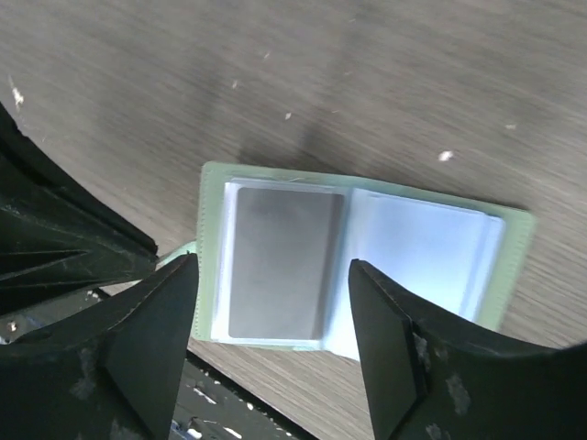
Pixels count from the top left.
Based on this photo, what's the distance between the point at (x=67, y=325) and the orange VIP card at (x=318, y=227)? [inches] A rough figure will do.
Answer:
I don't see any orange VIP card in this image.
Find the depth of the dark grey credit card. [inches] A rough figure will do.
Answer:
8 inches
